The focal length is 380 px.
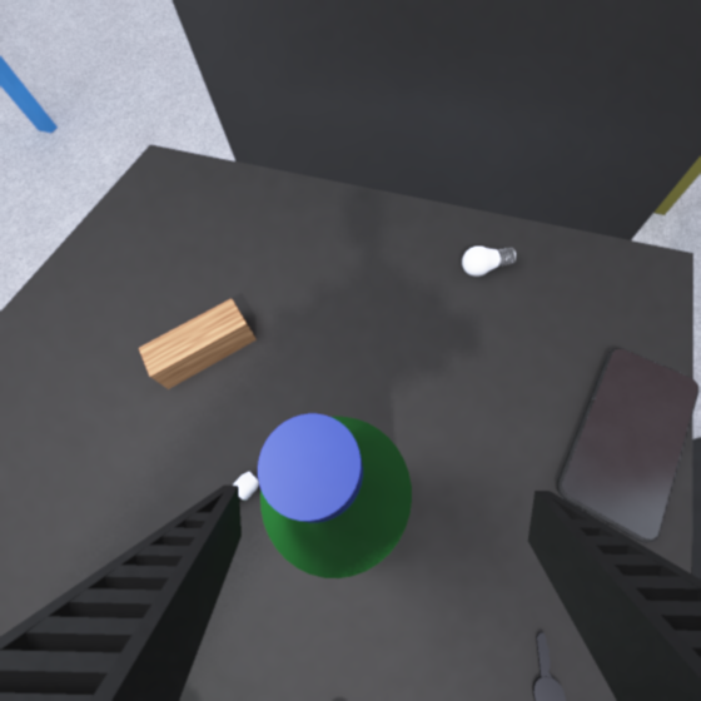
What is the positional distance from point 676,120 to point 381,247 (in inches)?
14.41

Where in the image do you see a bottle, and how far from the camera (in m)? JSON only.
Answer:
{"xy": [322, 483], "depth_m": 0.106}

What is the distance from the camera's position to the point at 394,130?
561 millimetres

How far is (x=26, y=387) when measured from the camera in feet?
1.227

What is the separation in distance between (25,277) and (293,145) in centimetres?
148.1

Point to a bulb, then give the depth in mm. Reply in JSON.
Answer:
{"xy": [486, 259], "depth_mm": 365}

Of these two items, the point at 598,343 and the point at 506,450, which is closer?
the point at 506,450

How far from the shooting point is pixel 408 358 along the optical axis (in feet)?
1.160

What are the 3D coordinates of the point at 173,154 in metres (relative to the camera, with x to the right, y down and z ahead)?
(-0.245, -0.271, 0.521)

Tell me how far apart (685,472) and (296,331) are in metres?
0.344

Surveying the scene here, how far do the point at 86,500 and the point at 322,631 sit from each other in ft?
0.729

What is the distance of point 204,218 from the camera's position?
1.509ft

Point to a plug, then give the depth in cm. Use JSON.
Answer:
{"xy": [247, 485], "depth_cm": 30.4}

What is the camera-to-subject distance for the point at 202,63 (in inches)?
22.89

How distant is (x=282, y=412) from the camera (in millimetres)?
340

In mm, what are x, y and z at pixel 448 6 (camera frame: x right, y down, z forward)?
(108, -377, 414)

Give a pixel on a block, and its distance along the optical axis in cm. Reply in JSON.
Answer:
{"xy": [197, 344], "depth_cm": 34.2}

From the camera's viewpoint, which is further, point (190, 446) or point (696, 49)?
point (696, 49)

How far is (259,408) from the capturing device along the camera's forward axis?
1.127 feet

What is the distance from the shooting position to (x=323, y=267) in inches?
16.17

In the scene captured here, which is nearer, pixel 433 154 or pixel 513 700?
pixel 513 700
